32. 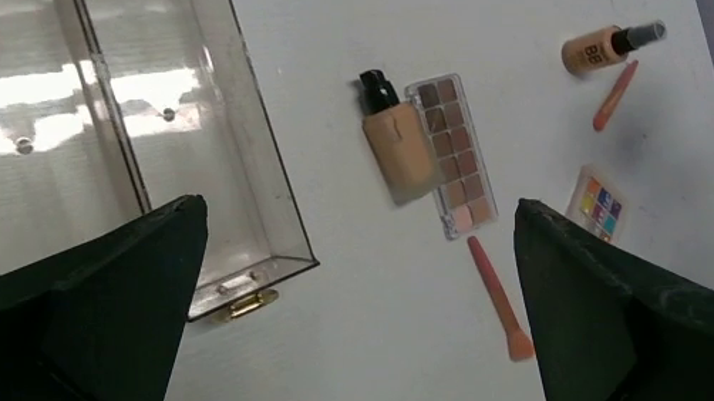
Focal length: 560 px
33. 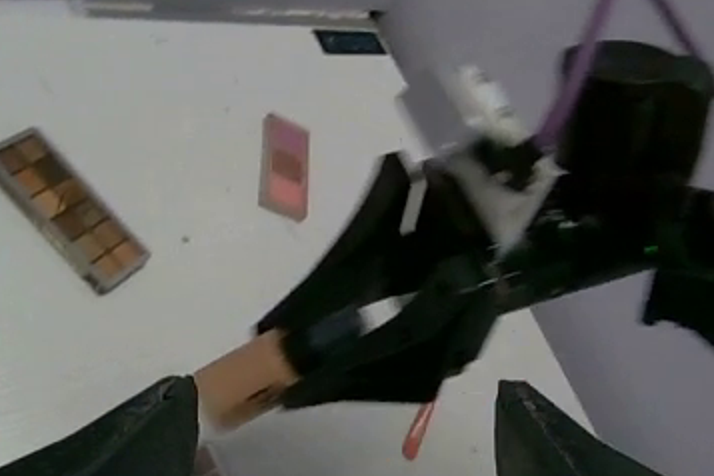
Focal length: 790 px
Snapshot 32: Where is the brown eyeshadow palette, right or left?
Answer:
right
